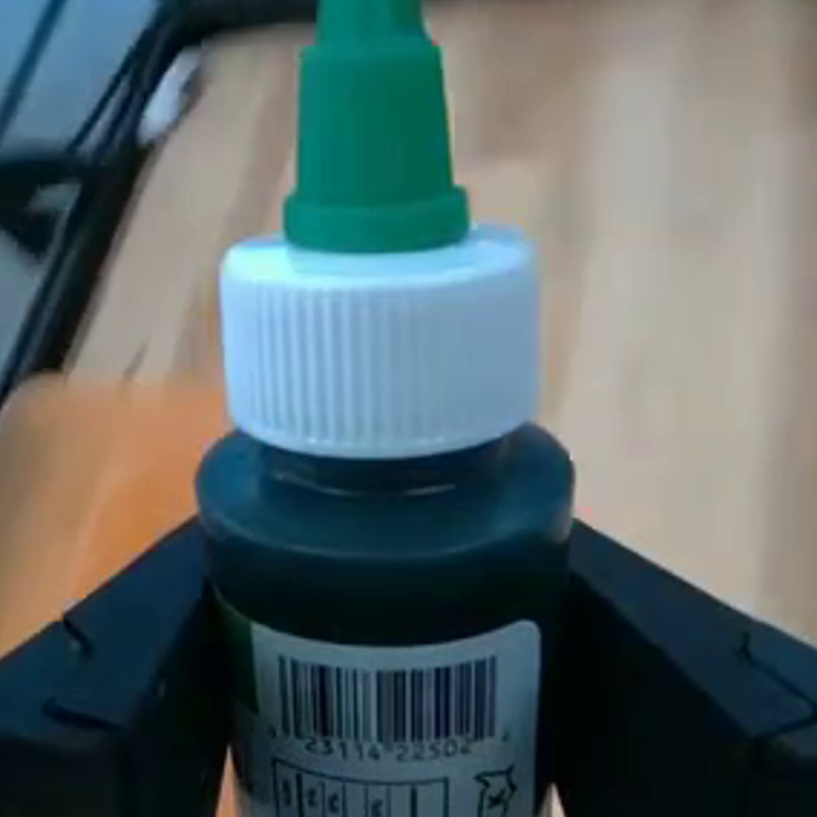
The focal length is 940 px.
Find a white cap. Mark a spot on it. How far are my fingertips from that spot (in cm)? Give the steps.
Where the fingertips would meet: pixel (385, 551), depth ≈ 11.0 cm
White cap: pixel (381, 340), depth ≈ 6.9 cm
Forward = object depth − fingertip depth = 6.9 − 11.0 = -4.1 cm
Right of the fingertips ≈ -0.4 cm
Down from the fingertips ≈ -2.3 cm
Straight-line distance = √(forward² + right² + down²) = √((-4.1)² + (-0.4)² + (-2.3)²) = 4.7 cm
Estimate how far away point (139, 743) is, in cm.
6.2
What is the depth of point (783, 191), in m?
0.34
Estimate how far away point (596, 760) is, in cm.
8.0
